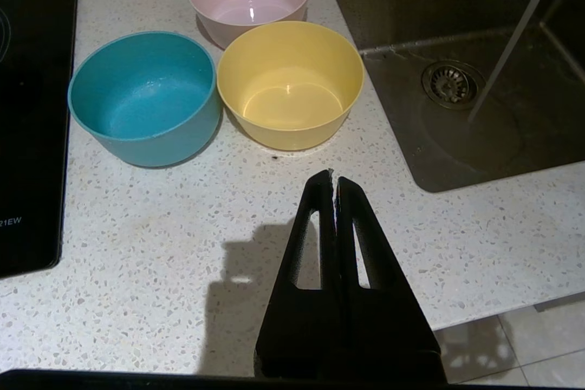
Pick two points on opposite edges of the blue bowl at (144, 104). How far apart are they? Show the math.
Actual span ≈ 11.7 cm
Edges: (132, 34), (156, 167)
Span in pixels = sqrt((156 - 132)^2 + (167 - 34)^2) = 135 px
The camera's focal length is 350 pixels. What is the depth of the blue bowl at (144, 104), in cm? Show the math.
Depth = focal length * actual span / span in pixels = 350 * 11.7 / 135 = 30.3 cm
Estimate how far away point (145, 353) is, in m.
0.243
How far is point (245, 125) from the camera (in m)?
0.285
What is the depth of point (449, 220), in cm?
28.4
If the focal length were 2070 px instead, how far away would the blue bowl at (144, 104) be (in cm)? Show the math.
Depth = focal length * actual span / span in pixels = 2070 * 11.7 / 135 = 179.4 cm
